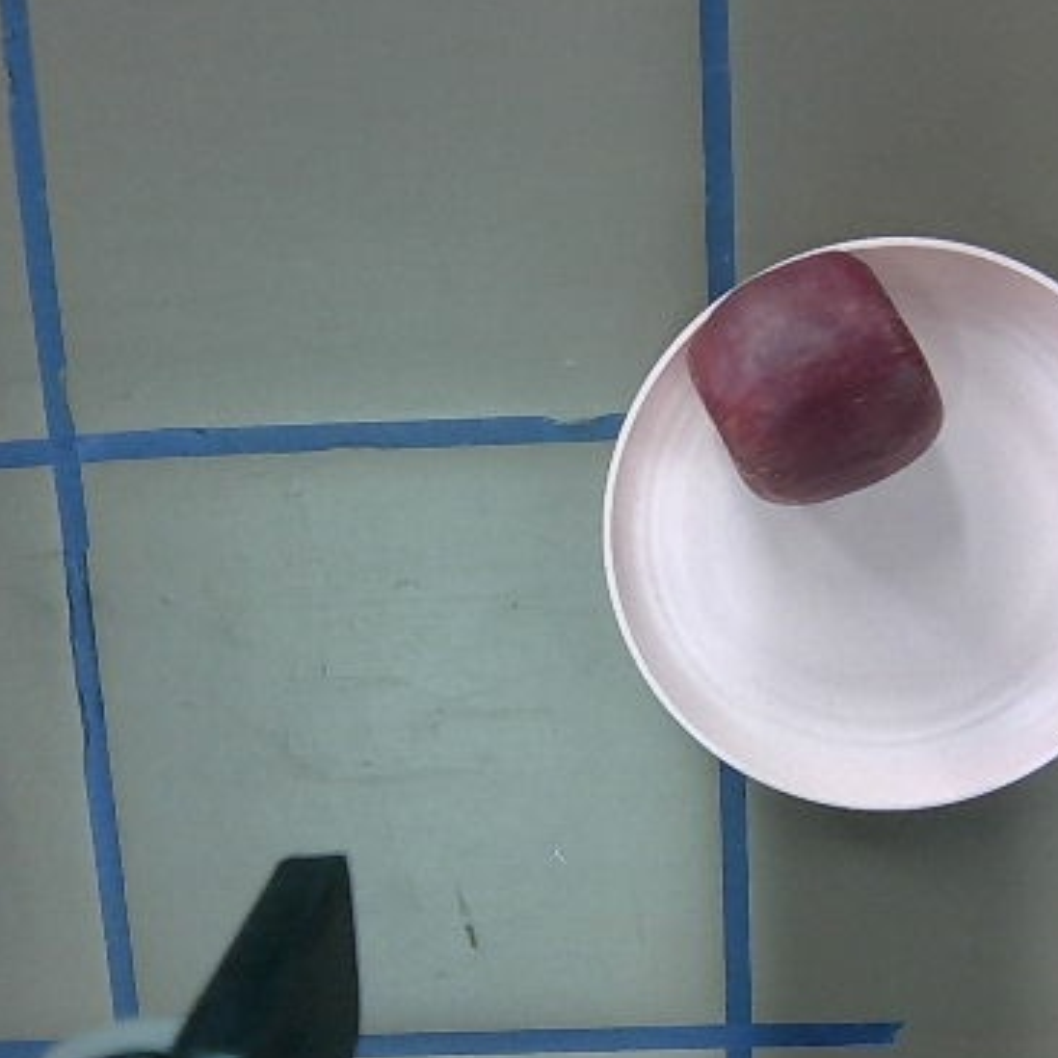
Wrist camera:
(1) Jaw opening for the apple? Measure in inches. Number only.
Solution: 2.5
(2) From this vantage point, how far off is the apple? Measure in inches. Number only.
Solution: 15.7
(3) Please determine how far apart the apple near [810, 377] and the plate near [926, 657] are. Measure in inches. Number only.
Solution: 5.3
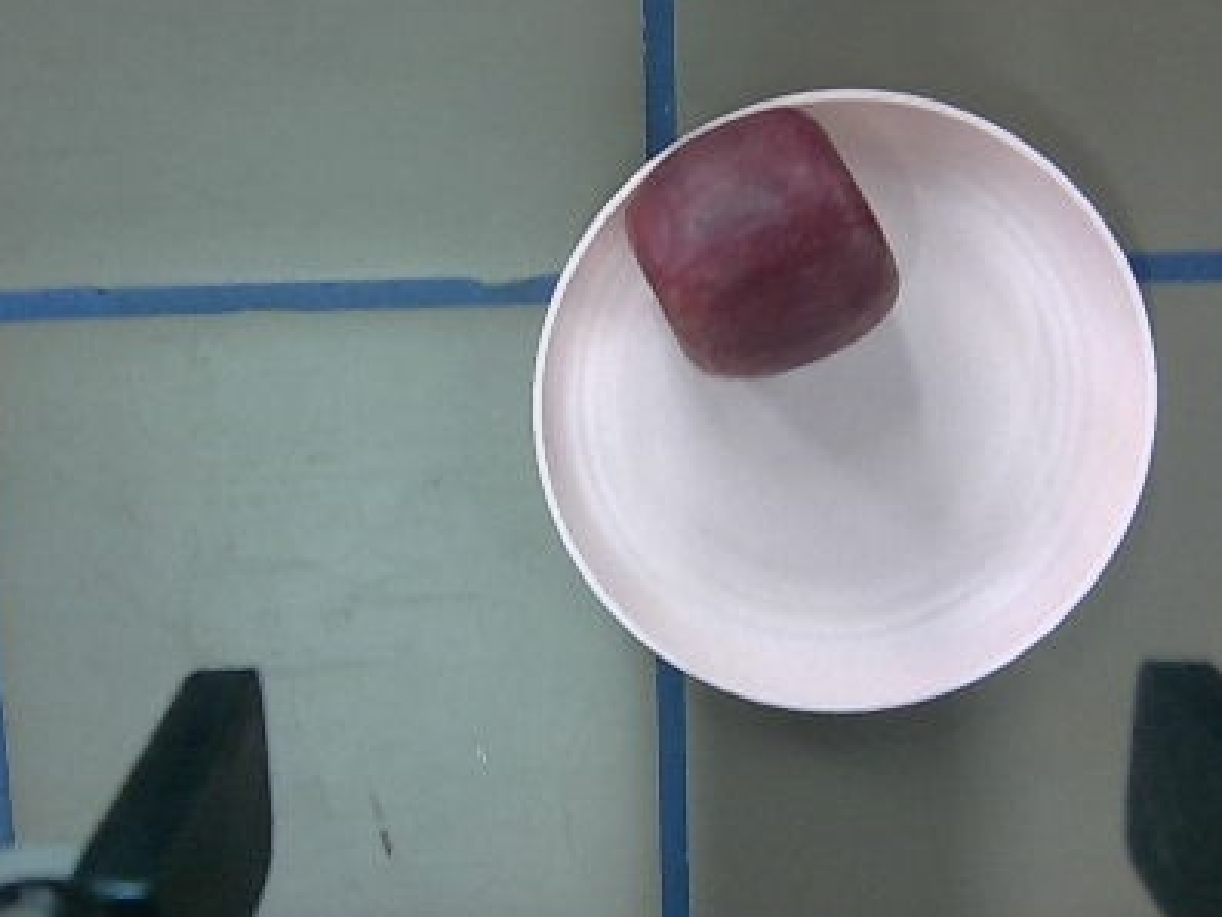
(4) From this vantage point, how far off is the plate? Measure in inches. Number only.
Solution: 18.9
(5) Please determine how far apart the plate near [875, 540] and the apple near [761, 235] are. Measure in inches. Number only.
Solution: 5.4
